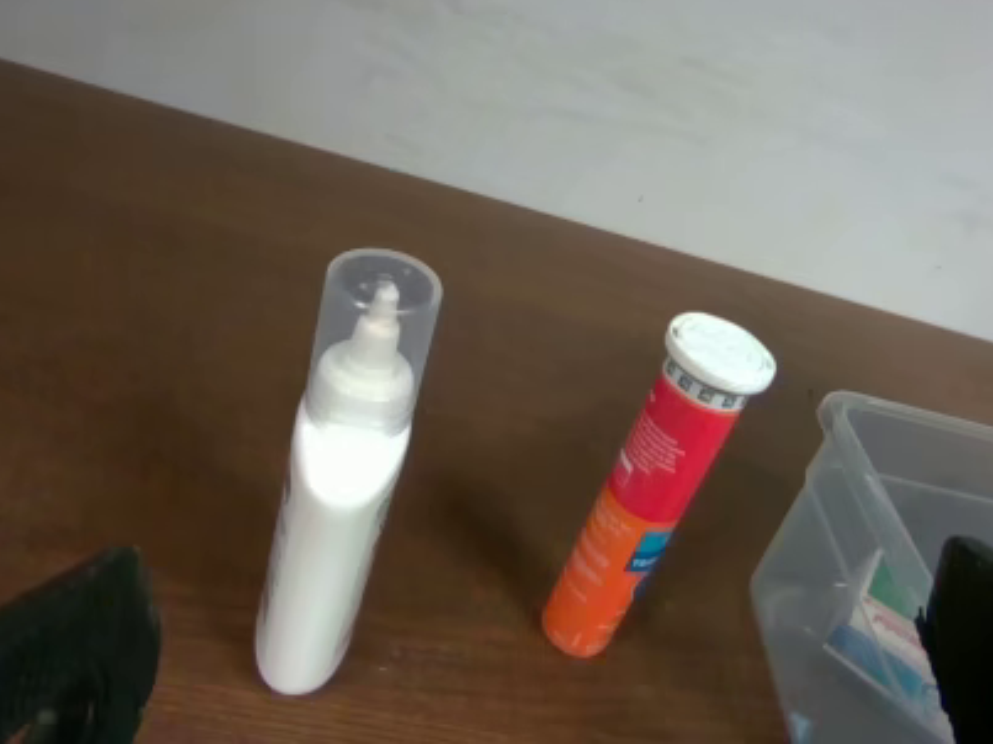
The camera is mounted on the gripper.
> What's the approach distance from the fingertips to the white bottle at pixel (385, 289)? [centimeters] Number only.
11.1
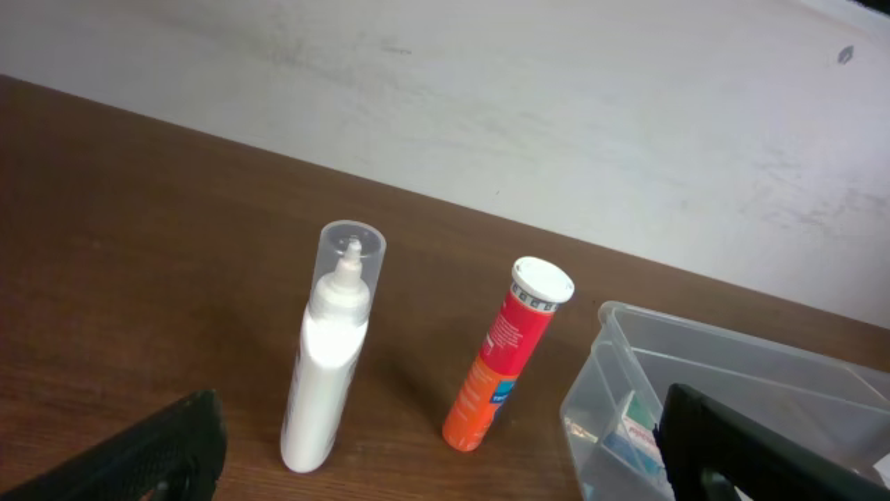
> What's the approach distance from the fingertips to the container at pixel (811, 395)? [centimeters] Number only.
20.2
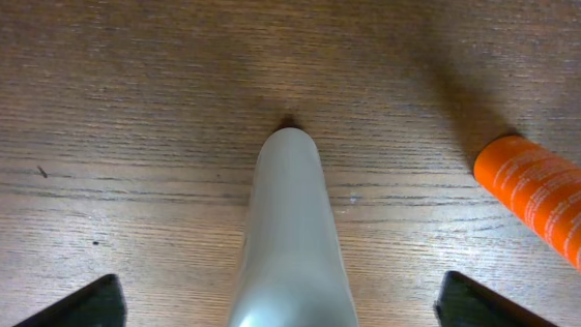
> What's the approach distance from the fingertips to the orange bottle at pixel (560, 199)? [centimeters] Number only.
2.4
